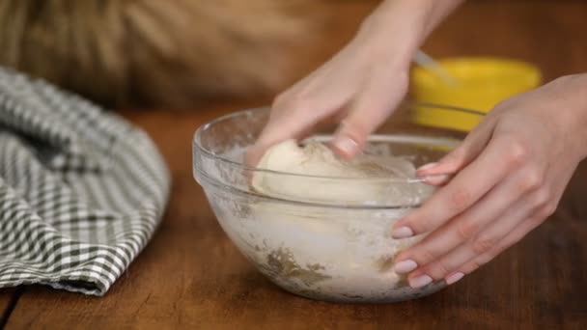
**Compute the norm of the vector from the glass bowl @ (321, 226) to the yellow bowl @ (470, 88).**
44.4 cm

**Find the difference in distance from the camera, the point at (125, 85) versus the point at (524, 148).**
58.8 cm

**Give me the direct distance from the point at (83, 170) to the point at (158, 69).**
26.4 cm

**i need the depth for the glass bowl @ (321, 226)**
81.7 cm

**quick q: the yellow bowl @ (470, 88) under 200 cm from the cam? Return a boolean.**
true

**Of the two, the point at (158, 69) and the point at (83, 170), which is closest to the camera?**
the point at (83, 170)

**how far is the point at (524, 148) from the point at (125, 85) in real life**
66.5 cm

